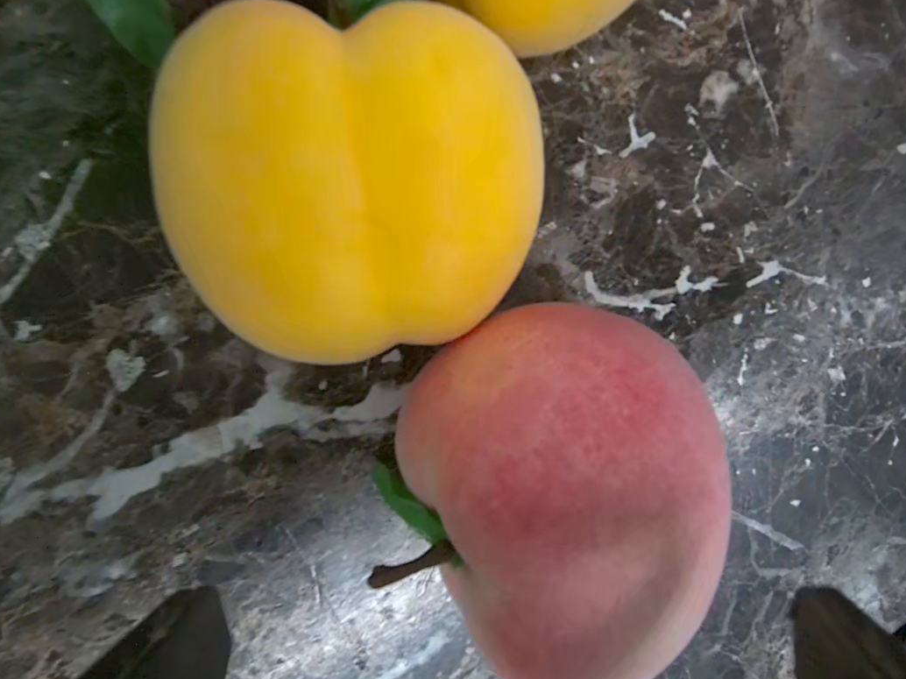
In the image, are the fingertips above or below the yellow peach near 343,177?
below
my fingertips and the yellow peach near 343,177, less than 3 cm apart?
nope
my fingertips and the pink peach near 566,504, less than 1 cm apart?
nope
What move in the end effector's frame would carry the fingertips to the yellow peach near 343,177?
left 2.9 cm, up 5.6 cm, forward 3.9 cm
